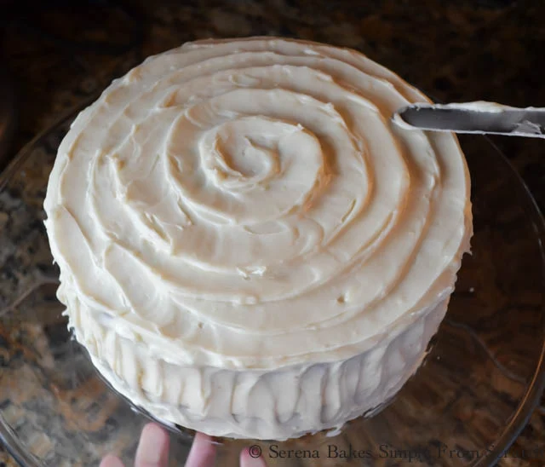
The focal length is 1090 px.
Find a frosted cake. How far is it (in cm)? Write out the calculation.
Pixel: (255, 235)
Endpoints: (48, 218), (467, 249)
Apparent span = √((467 - 48)² + (249 - 218)²) = 420 px
Real span ≈ 23.0 cm
Distance from the camera = focal length · real span / apparent span = 1090 · 23.0 / 420 = 59.7 cm
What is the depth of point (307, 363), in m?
0.565
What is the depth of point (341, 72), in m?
0.667
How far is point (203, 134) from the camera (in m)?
0.621
